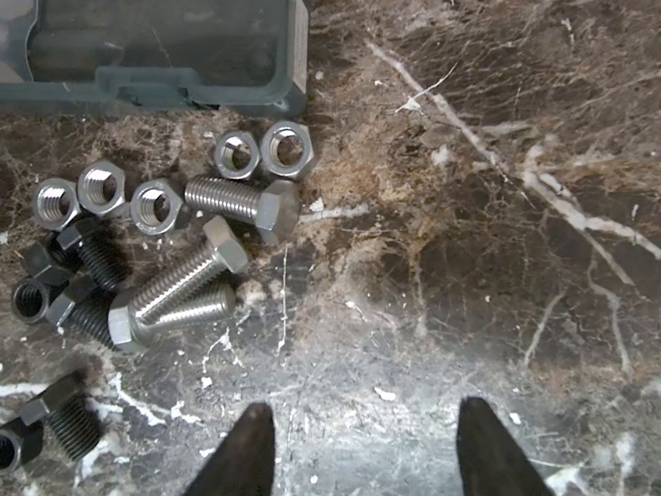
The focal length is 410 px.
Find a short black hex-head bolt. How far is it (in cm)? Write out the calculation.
Position in the image: (55, 408)
Edge pixels: (45, 390), (89, 451)
Span in pixels = √((89 − 45)² + (451 − 390)²) = 75 px
Real span ≈ 3.4 cm
Depth = focal length × real span ÷ span in pixels = 410 × 3.4 ÷ 75 = 18.6 cm
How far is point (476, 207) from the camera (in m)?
0.19
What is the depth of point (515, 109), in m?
0.19
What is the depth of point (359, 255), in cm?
19.0
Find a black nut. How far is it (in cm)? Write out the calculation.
Position in the image: (14, 444)
Edge pixels: (4, 424), (25, 464)
Span in pixels = √((25 − 4)² + (464 − 424)²) = 45 px
Real span ≈ 2.0 cm
Depth = focal length × real span ÷ span in pixels = 410 × 2.0 ÷ 45 = 18.2 cm
